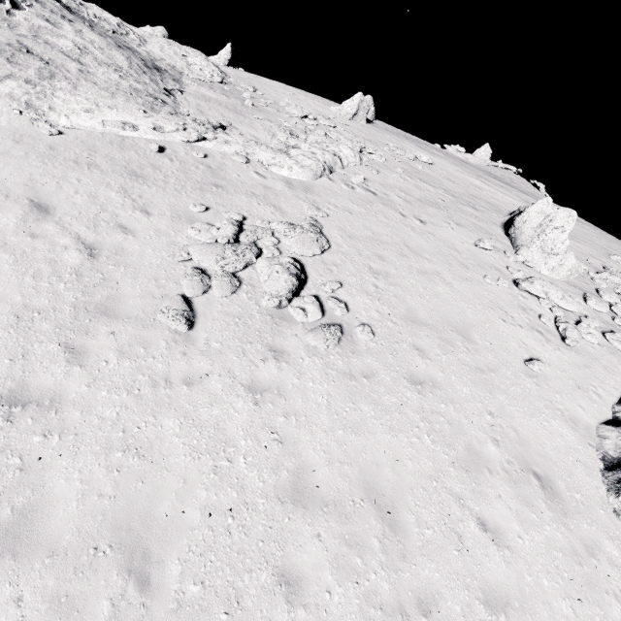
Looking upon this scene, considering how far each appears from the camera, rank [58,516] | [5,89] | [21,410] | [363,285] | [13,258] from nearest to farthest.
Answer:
[58,516] < [21,410] < [13,258] < [363,285] < [5,89]

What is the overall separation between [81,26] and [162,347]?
20.4 metres

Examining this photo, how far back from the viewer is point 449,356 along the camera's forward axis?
9203 millimetres

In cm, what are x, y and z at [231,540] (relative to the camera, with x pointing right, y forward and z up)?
(-129, 508, -377)

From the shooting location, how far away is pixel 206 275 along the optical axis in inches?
344

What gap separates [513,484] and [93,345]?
974 cm

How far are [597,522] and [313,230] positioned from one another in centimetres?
1087

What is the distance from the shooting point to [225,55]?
1566 inches

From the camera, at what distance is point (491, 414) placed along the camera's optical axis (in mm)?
8156

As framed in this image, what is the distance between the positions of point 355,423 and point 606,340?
38.6 feet

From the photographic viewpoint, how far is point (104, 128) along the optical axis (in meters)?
12.7

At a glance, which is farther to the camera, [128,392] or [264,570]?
[128,392]

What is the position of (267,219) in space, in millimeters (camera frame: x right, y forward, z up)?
(-1601, 11516, 3365)

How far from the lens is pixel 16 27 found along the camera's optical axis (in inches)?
520

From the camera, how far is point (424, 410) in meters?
7.69

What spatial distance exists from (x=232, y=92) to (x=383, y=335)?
24.0 meters

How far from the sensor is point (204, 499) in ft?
17.5

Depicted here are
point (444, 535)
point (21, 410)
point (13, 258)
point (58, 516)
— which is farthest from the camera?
point (13, 258)

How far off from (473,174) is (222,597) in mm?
32368

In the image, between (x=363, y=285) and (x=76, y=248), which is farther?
(x=363, y=285)

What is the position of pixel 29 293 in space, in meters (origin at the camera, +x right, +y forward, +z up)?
(-6.25, 6.91, 0.38)

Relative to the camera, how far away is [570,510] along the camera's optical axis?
23.0ft

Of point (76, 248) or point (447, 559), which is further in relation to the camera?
point (76, 248)
